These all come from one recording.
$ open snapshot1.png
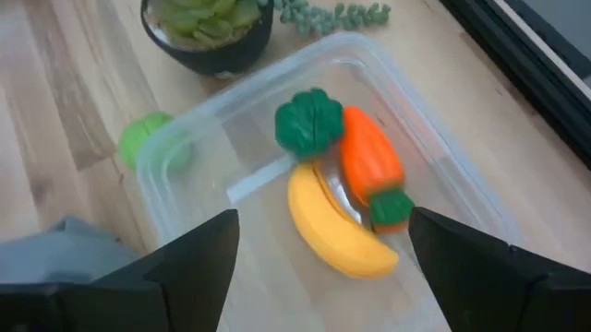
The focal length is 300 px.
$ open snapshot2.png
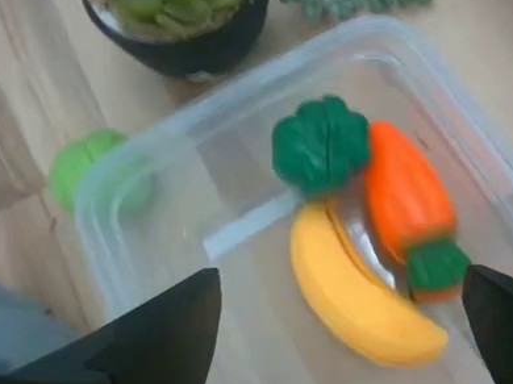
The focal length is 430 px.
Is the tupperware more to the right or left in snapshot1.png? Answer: right
